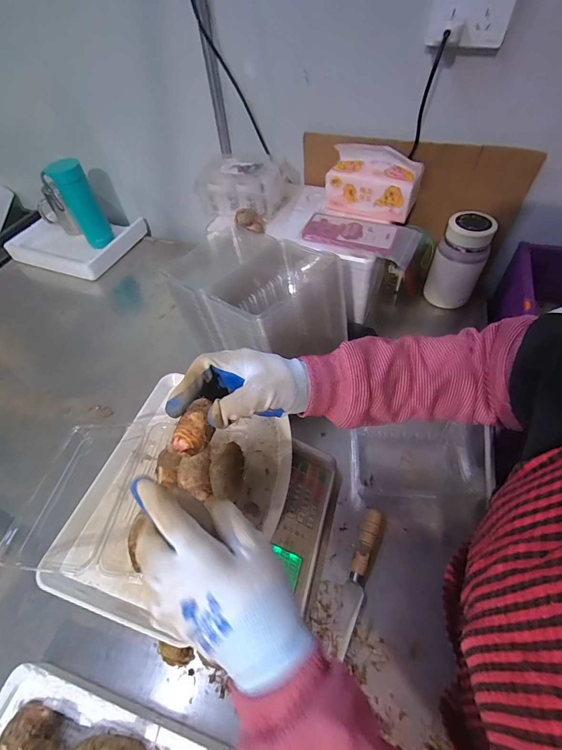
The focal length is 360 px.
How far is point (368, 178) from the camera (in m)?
0.62
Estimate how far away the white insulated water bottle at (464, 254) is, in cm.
71.5
